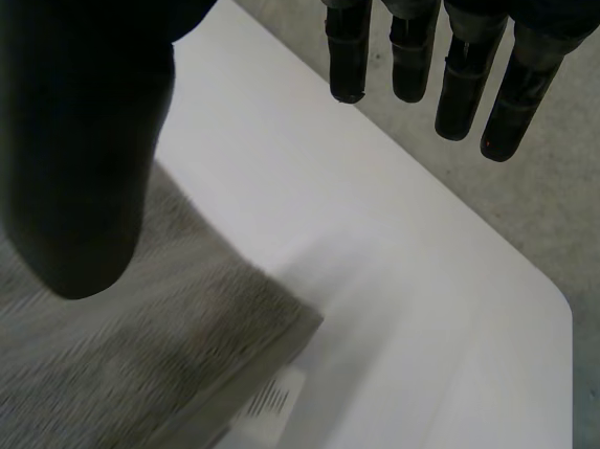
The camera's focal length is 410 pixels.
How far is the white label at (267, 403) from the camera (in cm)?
24.1
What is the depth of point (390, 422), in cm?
27.1
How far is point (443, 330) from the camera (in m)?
0.365
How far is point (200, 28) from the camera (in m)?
0.526
